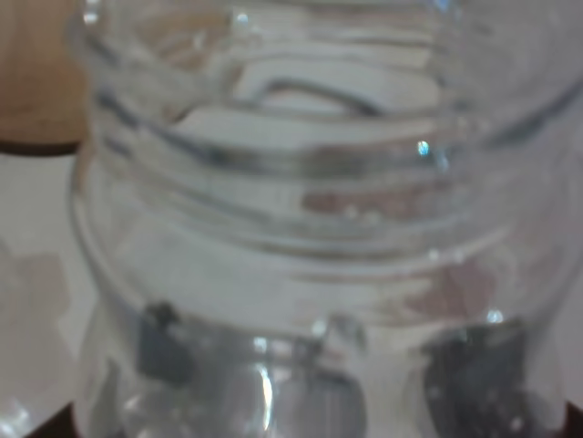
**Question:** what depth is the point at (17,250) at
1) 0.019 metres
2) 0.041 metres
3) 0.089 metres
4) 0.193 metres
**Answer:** 4

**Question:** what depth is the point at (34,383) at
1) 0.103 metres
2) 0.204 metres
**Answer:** 2

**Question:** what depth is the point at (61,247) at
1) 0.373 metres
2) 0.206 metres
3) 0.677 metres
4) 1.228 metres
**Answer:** 2

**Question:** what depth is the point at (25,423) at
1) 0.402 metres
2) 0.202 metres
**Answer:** 2

